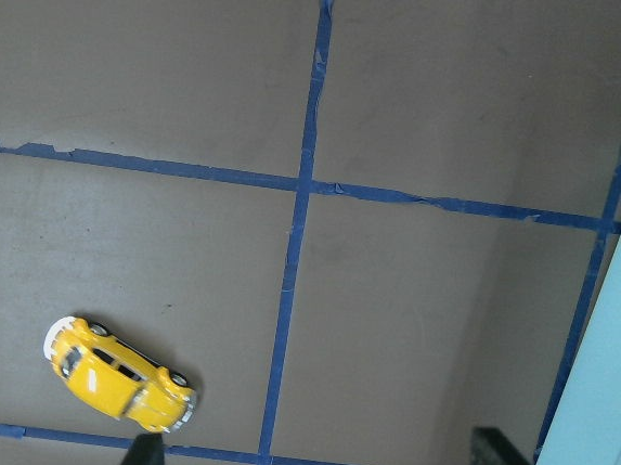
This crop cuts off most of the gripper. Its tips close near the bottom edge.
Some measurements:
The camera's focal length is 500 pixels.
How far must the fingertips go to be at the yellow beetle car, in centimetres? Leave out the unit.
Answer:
27.8
